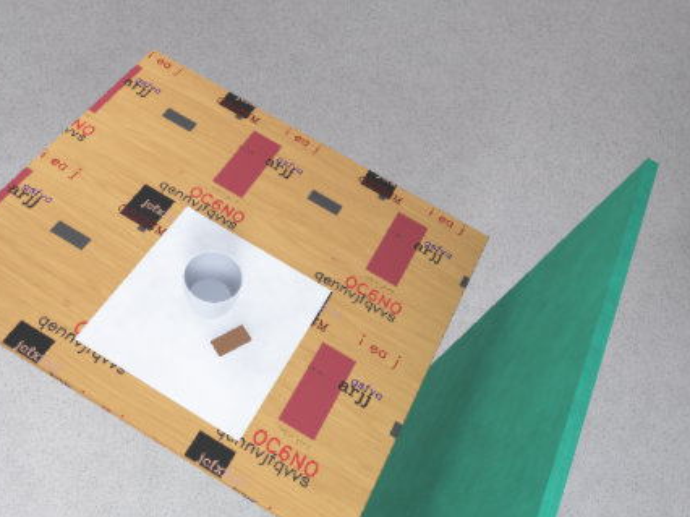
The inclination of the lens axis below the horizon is 55°.
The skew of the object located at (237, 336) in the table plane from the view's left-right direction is 36°.
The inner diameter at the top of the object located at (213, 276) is 9.6 cm.
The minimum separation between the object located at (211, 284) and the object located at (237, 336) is 3.0 cm.
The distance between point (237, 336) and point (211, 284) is 10.9 cm.
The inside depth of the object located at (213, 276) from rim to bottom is 7.6 cm.
